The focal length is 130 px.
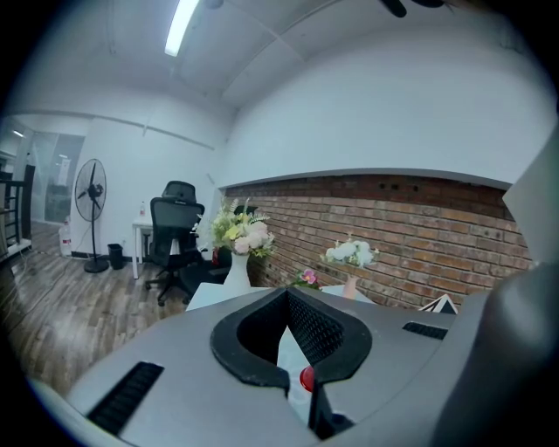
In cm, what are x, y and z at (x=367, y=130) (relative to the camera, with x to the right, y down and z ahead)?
(48.4, -54.0, 60.8)

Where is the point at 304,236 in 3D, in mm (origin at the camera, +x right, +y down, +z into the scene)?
(155, 107, 1021)

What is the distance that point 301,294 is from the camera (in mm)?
95

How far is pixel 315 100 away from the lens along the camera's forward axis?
0.880m

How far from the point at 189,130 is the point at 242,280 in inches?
105.26

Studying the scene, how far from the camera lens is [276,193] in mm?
1301

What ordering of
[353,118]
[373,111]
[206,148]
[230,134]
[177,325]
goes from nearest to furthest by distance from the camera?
1. [177,325]
2. [373,111]
3. [353,118]
4. [206,148]
5. [230,134]

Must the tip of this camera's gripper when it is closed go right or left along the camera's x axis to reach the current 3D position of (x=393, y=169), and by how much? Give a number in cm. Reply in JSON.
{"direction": "right", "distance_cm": 55.0}

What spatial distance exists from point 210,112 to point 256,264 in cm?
279.1

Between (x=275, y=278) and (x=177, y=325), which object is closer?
(x=177, y=325)

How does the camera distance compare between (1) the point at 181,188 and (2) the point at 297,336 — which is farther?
(1) the point at 181,188

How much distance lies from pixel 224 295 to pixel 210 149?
2580 millimetres

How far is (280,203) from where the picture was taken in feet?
4.073

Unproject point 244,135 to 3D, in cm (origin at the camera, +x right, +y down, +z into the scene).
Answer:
(-58.3, -128.4, 171.0)

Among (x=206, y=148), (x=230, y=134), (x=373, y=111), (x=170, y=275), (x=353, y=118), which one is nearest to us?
(x=373, y=111)

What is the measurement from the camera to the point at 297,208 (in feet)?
3.601

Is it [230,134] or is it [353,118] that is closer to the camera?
[353,118]

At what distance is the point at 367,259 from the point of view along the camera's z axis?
452 millimetres

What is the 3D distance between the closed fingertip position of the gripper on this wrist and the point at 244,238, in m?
0.258

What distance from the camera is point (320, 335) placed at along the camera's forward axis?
0.067m

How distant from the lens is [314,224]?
3.178ft

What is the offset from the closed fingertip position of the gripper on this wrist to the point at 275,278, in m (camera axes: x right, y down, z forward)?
(-0.091, 0.466, 1.068)

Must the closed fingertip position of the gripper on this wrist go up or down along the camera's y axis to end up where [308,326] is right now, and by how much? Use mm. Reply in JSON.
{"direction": "down", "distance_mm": 19}

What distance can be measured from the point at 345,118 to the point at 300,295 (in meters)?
1.047

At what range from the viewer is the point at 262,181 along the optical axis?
52.29 inches

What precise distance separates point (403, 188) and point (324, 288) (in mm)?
717

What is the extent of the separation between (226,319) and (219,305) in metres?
0.020
